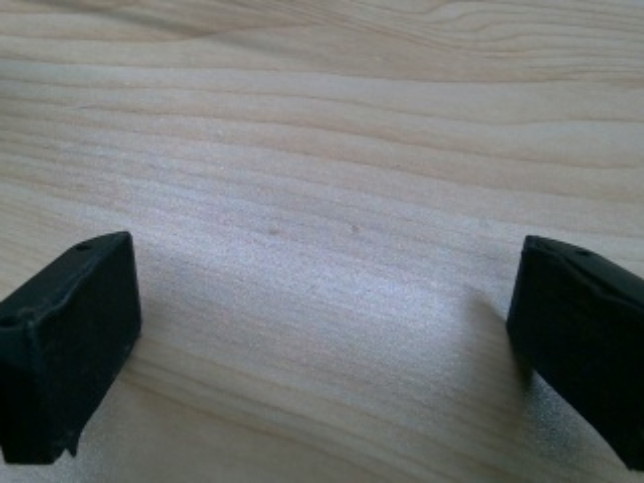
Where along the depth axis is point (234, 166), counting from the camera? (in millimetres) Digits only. 117
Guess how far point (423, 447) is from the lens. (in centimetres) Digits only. 9.0
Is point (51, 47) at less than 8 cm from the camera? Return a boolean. false
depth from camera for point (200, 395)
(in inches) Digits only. 3.6
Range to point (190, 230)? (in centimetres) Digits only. 10.8
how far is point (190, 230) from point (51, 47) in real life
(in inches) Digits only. 3.3
